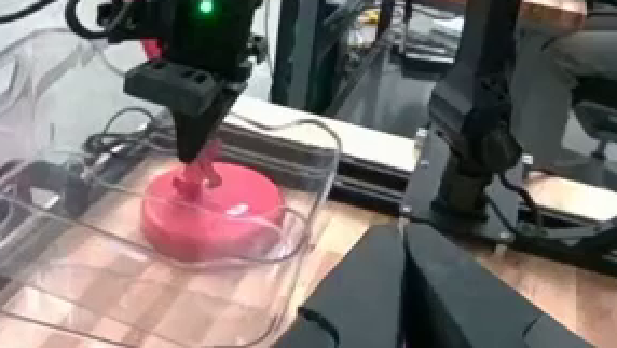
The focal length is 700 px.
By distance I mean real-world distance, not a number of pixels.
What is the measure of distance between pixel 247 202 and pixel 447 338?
2.212 feet

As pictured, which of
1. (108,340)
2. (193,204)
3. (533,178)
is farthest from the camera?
(533,178)

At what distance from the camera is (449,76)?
2.361ft

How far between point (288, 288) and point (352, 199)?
17.7 cm

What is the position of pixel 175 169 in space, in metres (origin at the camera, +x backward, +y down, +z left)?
(-0.821, -0.006, 0.153)

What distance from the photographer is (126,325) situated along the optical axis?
0.614m

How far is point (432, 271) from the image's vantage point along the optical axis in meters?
0.086

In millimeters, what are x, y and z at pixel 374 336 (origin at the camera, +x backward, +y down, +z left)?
(-69, 16, -7)

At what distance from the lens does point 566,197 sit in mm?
865

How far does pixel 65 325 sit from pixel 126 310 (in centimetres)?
5.1

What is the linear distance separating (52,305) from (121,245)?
98 millimetres

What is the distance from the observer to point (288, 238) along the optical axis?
2.429 feet

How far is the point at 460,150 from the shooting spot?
72.4cm

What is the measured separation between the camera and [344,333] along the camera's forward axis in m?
0.069

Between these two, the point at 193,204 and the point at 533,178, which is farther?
the point at 533,178

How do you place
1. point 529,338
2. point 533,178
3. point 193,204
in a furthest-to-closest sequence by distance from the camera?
1. point 533,178
2. point 193,204
3. point 529,338

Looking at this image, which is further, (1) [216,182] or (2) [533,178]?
(2) [533,178]

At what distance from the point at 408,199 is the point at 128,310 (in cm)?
33.4

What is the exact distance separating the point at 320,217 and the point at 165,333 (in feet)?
0.779

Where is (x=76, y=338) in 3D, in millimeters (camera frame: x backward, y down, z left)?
(-596, 135, 191)

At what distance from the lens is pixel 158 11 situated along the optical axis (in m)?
0.520

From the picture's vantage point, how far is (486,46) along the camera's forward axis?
26.24 inches
